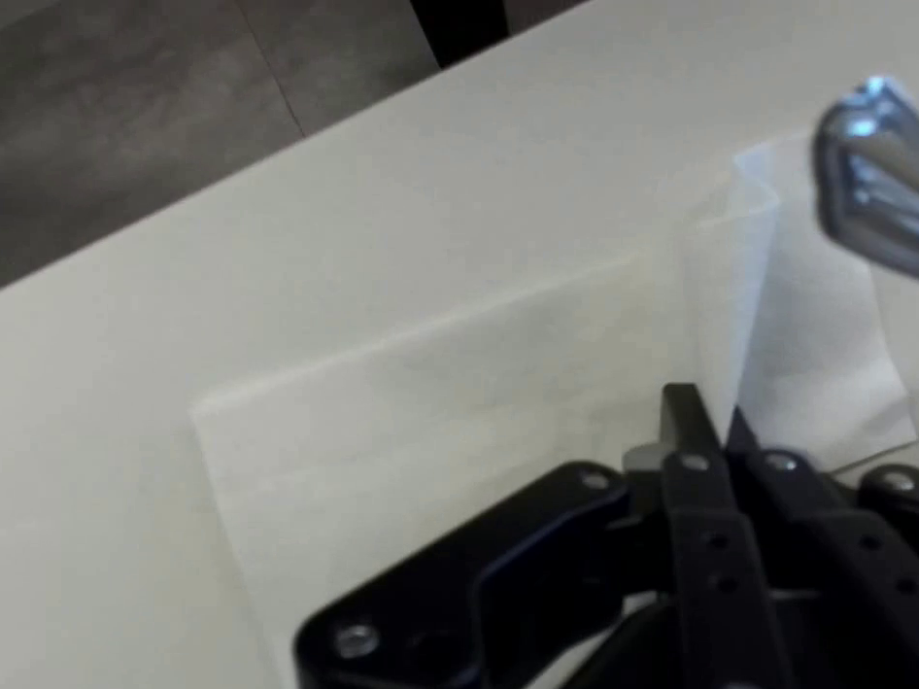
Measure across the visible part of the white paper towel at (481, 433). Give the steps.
Physical size ≈ 17.2 cm
Edges: (228, 535), (869, 279)
Size in the image = √((869 − 228)² + (535 − 279)²) = 690 px
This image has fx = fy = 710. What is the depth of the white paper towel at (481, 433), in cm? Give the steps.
Distance = focal length × physical size / size in the image = 710 × 17.2 / 690 = 17.7 cm
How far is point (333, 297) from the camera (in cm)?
17.6
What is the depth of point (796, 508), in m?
0.111
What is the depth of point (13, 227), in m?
1.150
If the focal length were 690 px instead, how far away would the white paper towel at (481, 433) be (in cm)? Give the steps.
Distance = focal length × physical size / size in the image = 690 × 17.2 / 690 = 17.2 cm
